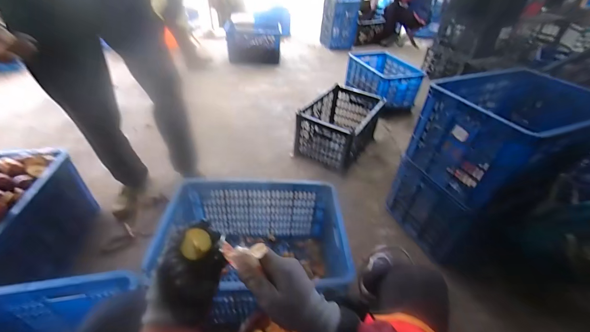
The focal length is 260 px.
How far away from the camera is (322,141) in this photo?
1.405 metres

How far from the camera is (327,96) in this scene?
1.664 meters

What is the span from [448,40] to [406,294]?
238.7 cm

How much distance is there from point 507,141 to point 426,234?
0.528 meters

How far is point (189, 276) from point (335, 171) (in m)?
1.229

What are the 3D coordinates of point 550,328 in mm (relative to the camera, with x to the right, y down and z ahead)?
(890, 565, 898)

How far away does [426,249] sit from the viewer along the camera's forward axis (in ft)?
3.647

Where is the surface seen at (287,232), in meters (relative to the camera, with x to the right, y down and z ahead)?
(-0.030, 0.277, 1.082)

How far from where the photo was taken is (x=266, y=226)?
3.453ft

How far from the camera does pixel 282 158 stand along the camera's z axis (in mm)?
1559

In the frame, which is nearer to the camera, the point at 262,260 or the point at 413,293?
the point at 262,260

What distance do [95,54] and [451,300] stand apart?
146.6cm

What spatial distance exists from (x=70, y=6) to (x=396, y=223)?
4.579 ft

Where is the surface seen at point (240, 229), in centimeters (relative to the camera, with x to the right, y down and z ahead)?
(-21.4, 24.9, 101.8)

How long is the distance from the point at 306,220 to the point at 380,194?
1.555 ft

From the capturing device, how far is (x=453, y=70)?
2211 millimetres

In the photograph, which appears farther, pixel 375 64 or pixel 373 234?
pixel 375 64

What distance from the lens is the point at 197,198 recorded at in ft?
3.062

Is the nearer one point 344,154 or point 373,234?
point 373,234

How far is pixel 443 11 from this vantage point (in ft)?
7.492

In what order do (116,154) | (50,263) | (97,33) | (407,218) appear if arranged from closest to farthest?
1. (97,33)
2. (50,263)
3. (116,154)
4. (407,218)

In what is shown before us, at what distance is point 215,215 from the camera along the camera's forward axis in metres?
0.966

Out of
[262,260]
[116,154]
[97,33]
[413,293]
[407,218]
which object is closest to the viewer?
[262,260]
